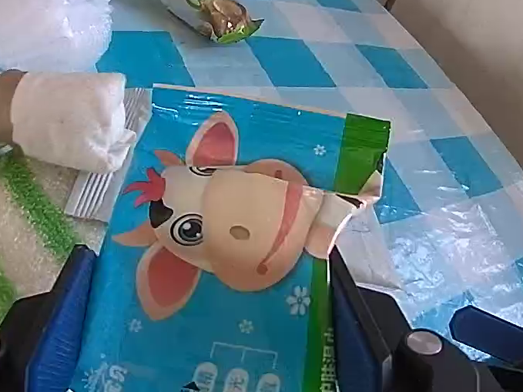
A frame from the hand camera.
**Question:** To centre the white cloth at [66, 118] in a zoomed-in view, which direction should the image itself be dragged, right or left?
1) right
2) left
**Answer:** 1) right

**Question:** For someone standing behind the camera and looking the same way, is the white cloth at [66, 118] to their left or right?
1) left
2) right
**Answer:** 1) left

